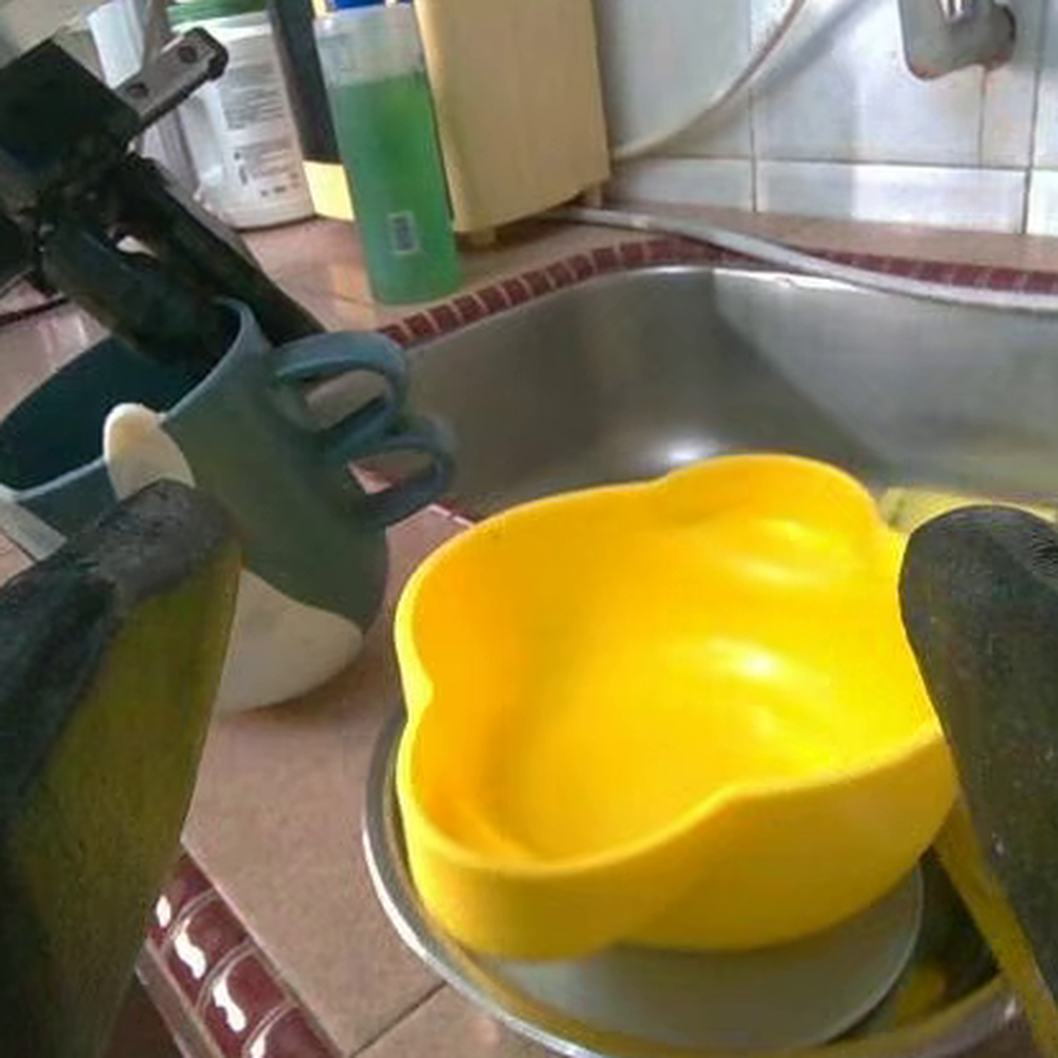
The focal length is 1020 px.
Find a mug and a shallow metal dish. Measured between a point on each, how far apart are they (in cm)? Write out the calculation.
Mug: pixel (117, 422), depth ≈ 21.8 cm
Shallow metal dish: pixel (947, 1000), depth ≈ 16.1 cm
Gap in the image plane ≈ 18.1 cm
Depth gap = 21.8 − 16.1 = 5.7 cm
Distance = √(gap in the image plane² + depth gap²) = √(18.1² + 5.7²) = 19.0 cm
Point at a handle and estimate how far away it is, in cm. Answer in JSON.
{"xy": [310, 359], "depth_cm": 25.1}
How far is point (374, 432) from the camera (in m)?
0.260
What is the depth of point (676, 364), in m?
0.696
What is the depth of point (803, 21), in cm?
64.2
